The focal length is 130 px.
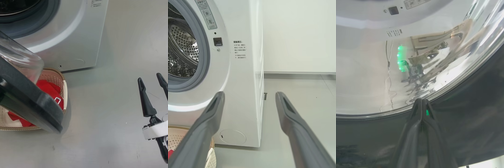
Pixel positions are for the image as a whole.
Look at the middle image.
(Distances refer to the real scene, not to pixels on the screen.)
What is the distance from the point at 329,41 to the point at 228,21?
795 mm

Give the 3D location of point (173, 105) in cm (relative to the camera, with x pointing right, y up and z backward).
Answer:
(-30.0, -7.9, -47.9)

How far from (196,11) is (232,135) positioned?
0.432 m

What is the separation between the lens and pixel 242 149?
0.565 metres

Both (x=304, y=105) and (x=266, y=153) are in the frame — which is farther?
(x=304, y=105)

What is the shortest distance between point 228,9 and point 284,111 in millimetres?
279

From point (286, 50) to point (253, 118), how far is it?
2.100 ft

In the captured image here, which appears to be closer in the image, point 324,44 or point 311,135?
point 311,135

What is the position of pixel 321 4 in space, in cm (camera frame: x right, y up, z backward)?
(39.0, 44.4, -77.0)

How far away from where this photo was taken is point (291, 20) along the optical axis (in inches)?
32.86

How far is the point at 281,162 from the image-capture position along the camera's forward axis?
20.03 inches

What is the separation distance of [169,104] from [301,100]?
2.411 ft

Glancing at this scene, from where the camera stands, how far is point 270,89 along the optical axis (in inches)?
38.56

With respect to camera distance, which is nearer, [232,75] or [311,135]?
[311,135]

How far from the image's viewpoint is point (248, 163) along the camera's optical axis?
511 millimetres

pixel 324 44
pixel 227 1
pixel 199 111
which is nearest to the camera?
pixel 227 1

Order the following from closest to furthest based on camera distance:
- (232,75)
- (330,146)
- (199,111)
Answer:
(232,75) < (199,111) < (330,146)

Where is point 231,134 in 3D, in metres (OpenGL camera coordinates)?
(-0.084, -0.202, -0.511)

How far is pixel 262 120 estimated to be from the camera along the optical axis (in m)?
0.718

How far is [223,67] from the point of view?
0.384 meters

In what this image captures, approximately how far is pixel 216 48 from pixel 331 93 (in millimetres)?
846

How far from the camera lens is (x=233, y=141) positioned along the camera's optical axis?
0.534m

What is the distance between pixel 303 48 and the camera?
2.996ft
